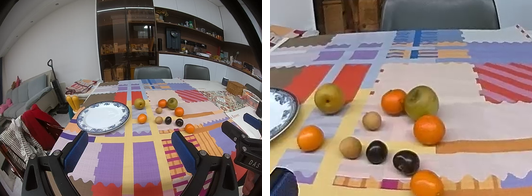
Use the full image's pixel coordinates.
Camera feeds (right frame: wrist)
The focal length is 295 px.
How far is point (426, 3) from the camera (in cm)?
91.6
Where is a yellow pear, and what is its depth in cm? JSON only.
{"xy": [329, 97], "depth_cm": 43.2}
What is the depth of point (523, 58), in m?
0.65
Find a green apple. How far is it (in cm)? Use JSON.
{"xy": [420, 102], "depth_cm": 40.5}
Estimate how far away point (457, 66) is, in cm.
61.8
